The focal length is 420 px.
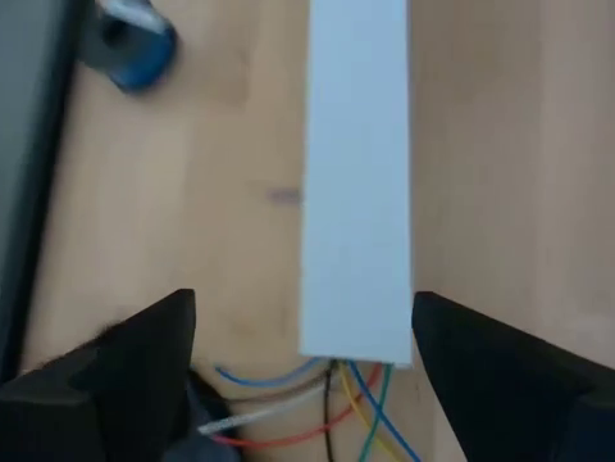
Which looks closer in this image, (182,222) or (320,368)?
(320,368)

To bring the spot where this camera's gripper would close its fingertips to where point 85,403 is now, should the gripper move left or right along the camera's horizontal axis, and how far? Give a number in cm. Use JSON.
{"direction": "left", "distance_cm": 3.0}

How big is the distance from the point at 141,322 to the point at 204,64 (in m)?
0.254

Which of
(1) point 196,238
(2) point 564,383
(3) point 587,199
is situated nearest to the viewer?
(2) point 564,383

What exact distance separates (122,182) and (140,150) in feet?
0.089

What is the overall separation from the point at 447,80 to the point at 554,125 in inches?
2.31

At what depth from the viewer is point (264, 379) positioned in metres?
0.240

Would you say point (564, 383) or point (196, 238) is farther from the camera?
point (196, 238)

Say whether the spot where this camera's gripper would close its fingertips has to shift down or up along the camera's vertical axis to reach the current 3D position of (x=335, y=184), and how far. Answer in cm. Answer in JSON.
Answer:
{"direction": "up", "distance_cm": 4.0}

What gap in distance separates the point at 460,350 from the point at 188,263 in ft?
0.692

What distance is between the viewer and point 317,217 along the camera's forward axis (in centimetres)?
17.6

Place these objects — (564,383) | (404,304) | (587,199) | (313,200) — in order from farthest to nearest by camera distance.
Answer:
(587,199) > (313,200) > (404,304) > (564,383)

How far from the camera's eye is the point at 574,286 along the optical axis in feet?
0.668

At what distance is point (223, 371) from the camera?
0.815 feet

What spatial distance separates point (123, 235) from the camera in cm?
28.8

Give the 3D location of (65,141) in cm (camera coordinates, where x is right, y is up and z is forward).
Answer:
(-19.7, 7.3, 32.1)

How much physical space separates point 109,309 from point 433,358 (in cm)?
25.0

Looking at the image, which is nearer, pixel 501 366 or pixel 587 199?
pixel 501 366

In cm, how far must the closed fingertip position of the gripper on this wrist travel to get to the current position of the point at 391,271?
5.9

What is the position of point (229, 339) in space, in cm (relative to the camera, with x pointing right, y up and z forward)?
(-4.8, -6.6, 25.1)

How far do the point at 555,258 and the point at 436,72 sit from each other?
118mm

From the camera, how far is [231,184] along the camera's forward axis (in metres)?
0.269

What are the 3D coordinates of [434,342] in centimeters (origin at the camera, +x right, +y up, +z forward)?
(2.9, -2.6, 9.8)

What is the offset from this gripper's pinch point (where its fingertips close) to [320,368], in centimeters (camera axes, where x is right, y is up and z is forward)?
(0.6, -5.7, 12.3)

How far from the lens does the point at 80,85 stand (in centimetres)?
32.7

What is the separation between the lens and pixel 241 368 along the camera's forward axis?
0.805ft

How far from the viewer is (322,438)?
226 millimetres
